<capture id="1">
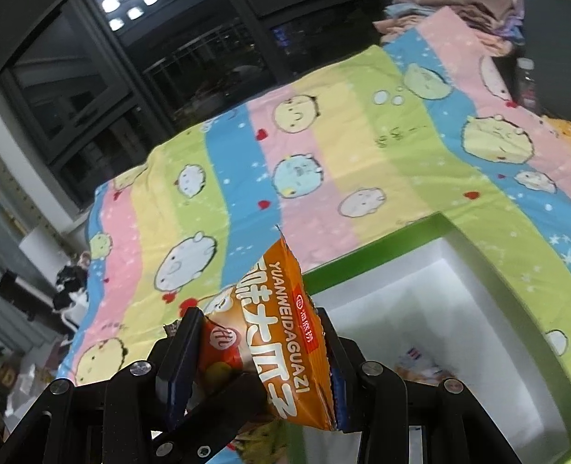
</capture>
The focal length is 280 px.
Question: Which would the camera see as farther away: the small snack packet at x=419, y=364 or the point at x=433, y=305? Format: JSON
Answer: {"answer": "point at x=433, y=305"}

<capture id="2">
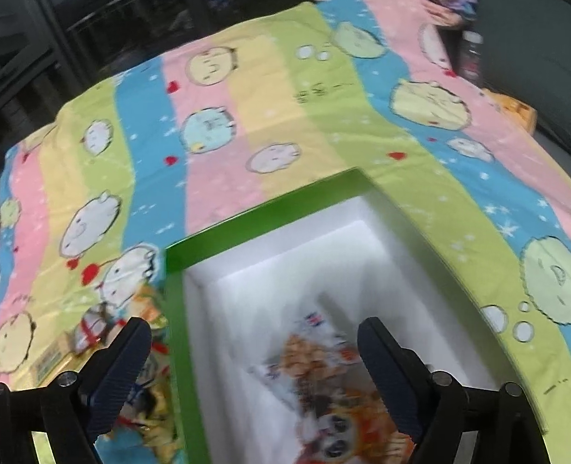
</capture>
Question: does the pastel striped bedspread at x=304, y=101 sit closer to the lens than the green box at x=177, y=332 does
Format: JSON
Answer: {"answer": false}

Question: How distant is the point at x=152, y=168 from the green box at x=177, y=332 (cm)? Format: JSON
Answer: {"answer_cm": 42.2}

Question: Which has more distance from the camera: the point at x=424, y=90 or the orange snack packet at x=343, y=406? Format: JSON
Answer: {"answer": "point at x=424, y=90"}

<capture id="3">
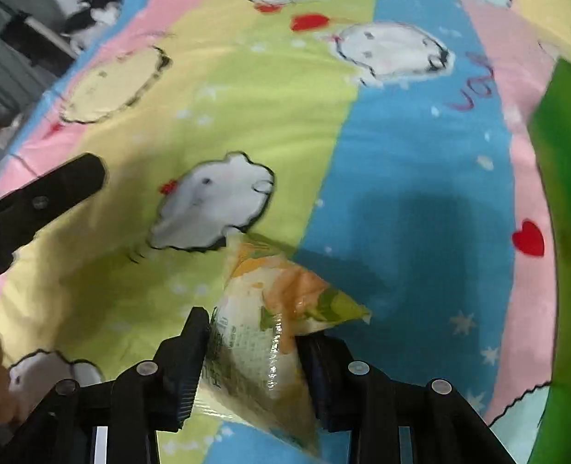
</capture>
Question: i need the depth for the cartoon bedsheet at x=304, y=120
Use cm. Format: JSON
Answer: {"answer_cm": 17.6}

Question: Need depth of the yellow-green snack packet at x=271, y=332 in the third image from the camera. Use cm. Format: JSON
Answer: {"answer_cm": 9.2}

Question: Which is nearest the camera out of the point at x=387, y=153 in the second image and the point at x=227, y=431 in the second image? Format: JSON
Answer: {"answer": "point at x=227, y=431 in the second image"}

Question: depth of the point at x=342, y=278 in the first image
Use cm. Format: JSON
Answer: {"answer_cm": 30.5}

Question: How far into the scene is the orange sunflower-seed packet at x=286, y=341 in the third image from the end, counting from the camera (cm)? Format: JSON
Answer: {"answer_cm": 9.1}

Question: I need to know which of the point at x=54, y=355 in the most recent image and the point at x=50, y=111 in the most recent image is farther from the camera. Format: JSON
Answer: {"answer": "point at x=50, y=111 in the most recent image"}

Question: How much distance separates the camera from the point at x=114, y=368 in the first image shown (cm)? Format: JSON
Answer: {"answer_cm": 40.1}

